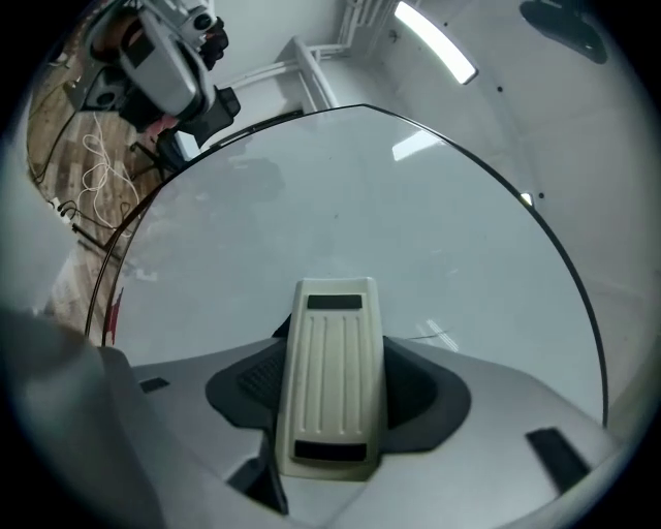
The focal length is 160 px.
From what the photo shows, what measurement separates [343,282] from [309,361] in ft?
0.163

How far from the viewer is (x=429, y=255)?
0.413 feet

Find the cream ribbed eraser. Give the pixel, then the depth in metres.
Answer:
(331, 373), 0.068 metres

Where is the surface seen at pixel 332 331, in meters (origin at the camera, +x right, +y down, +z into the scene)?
(-0.001, 0.037, 0.081)

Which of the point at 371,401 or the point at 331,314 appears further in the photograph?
the point at 331,314

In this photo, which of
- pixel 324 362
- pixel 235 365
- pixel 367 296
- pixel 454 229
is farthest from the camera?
pixel 454 229

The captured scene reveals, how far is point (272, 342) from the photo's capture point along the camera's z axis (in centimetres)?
7.8

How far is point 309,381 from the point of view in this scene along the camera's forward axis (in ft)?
0.217

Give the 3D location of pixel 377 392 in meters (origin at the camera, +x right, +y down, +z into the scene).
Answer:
(0.022, 0.063, 0.062)

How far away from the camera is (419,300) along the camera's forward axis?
0.109 m

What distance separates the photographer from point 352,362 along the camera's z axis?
2.80 inches

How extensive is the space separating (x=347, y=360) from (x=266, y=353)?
0.131 feet

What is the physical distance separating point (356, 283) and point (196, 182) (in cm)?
42.2

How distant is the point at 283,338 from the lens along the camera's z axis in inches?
3.37

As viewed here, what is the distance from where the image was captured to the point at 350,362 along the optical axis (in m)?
0.071

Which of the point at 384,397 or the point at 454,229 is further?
the point at 454,229

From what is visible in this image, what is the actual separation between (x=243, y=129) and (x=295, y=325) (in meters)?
3.129

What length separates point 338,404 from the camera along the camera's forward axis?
2.36 inches
